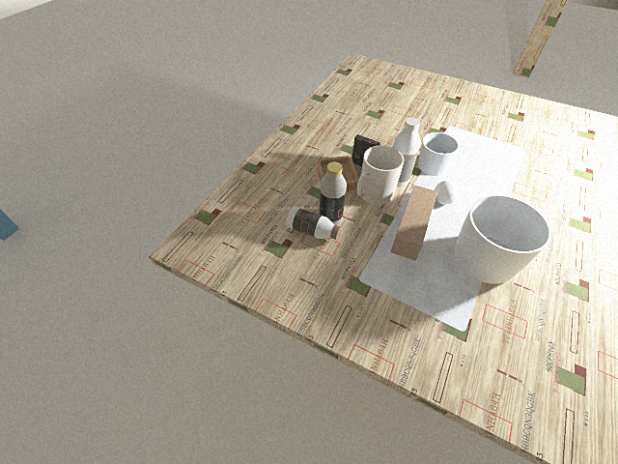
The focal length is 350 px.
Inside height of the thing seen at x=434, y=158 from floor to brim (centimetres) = 7
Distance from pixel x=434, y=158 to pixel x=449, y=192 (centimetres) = 11
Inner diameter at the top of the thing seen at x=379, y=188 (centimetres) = 8
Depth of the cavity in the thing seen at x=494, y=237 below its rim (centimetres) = 11
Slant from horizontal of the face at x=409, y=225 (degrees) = 0
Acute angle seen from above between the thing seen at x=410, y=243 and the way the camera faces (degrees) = 23
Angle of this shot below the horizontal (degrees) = 51
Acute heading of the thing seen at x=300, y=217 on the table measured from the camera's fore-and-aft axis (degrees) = 66
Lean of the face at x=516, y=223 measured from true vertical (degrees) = 3
